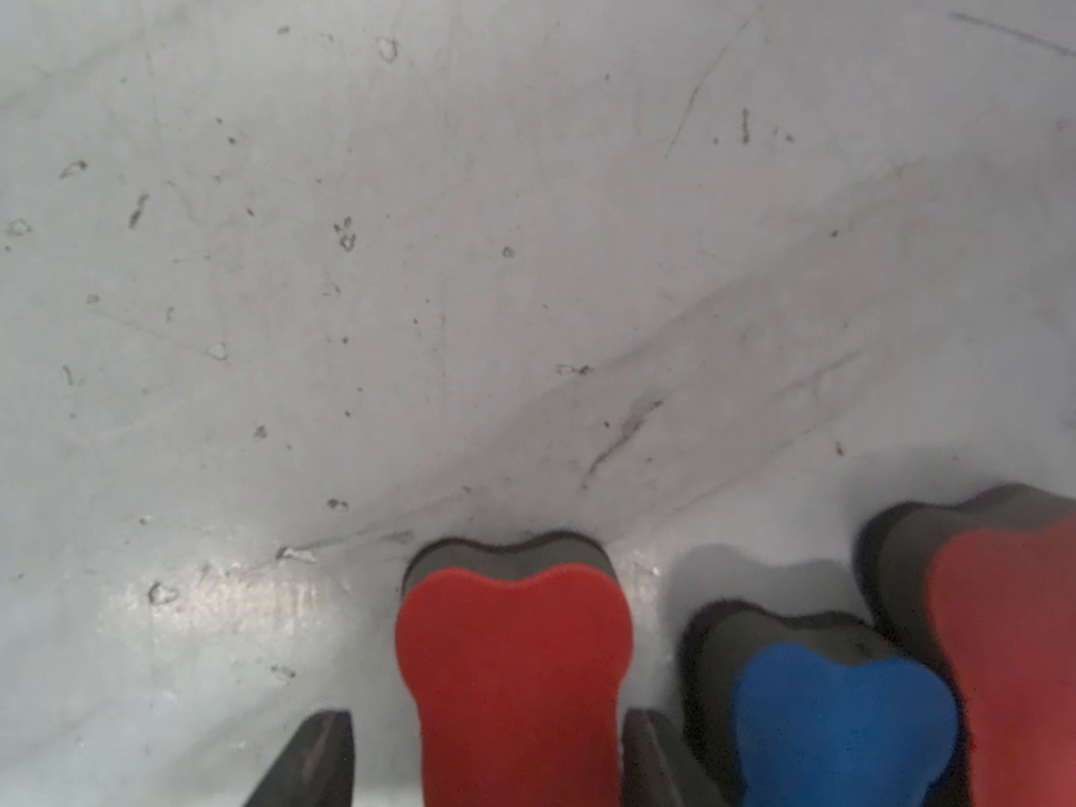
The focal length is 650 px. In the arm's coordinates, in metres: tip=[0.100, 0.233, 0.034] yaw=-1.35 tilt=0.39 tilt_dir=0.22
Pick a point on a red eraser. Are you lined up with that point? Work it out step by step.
Red eraser: at (518, 651)
Spot straight below the gripper: (489, 745)
Error right in the picture ≈ 0.004 m
Error up in the picture ≈ 0.012 m
Picture right, in the arm's axes = (cos(yaw), sin(yaw)) = (cos(-1.35), sin(-1.35)) = (0.219, -0.976)
Picture up, in the arm's axes = (-sin(yaw), cos(yaw)) = (0.976, 0.219)
Move = error right × picture right + error up × picture up = 0.004 × (0.219, -0.976) + 0.012 × (0.976, 0.219) = (0.013, -0.001) m
New position = tip + move = (0.100, 0.233) + (0.013, -0.001) = (0.113, 0.232) m
Distance to move = √(0.013² + (-0.001)²) = 0.013 m
Lined up (within 0.02 m)? 0.013 < 0.02, so yes
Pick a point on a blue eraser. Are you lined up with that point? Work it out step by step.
Blue eraser: at (835, 750)
Spot straight below the gripper: (489, 745)
Error right in the picture ≈ 0.050 m
Error up in the picture ≈ 0.000 m
Picture right, in the arm's axes = (cos(yaw), sin(yaw)) = (cos(-1.35), sin(-1.35)) = (0.219, -0.976)
Picture up, in the arm's axes = (-sin(yaw), cos(yaw)) = (0.976, 0.219)
Move = error right × picture right + error up × picture up = 0.050 × (0.219, -0.976) + 0.000 × (0.976, 0.219) = (0.011, -0.049) m
New position = tip + move = (0.100, 0.233) + (0.011, -0.049) = (0.111, 0.184) m
Distance to move = √(0.011² + (-0.049)²) = 0.050 m
Lined up (within 0.02 m)? 0.050 ≥ 0.02, so no
